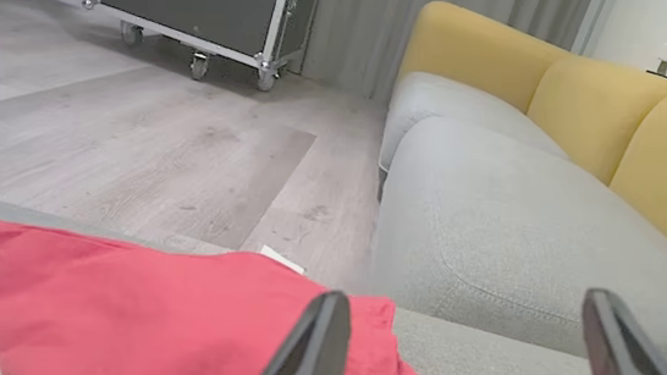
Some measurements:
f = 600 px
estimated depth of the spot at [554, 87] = 243 cm.
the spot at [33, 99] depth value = 179 cm.
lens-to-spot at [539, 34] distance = 346 cm.
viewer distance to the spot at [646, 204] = 135 cm.
